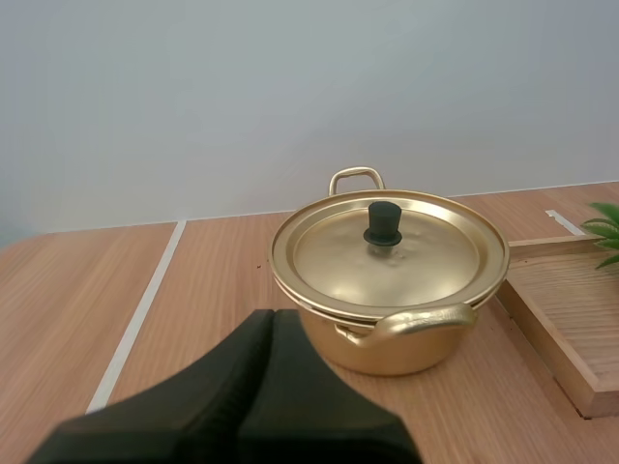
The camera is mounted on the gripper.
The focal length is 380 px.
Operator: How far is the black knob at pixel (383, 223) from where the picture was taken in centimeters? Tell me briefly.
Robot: Estimated at 25.9cm.
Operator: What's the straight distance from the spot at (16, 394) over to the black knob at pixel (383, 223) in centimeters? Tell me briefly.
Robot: The distance is about 28.7cm.
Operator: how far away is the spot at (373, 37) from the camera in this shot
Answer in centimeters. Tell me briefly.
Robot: About 38.1cm.
